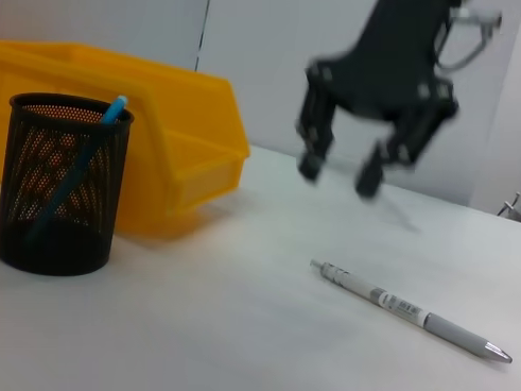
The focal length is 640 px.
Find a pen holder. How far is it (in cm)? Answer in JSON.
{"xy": [53, 128], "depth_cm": 39.5}
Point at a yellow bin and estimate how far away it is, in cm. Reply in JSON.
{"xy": [188, 147], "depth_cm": 60.1}
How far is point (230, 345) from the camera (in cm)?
37.6
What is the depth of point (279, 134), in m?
0.91
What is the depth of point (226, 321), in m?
0.40
